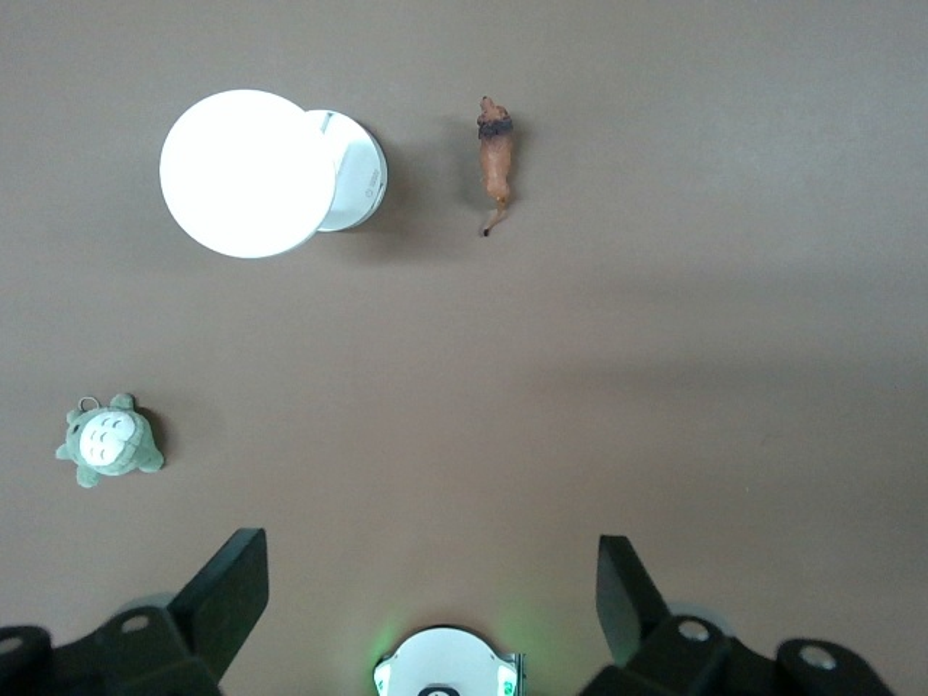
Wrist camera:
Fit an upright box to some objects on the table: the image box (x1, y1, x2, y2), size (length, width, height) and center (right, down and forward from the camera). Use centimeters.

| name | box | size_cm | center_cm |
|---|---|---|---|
| white round lamp | [160, 90, 387, 258] | [11.9, 11.3, 23.5] | [-14.0, -14.7, 48.7] |
| brown animal figurine | [477, 96, 513, 236] | [12.4, 3.1, 6.8] | [3.1, -17.6, 56.0] |

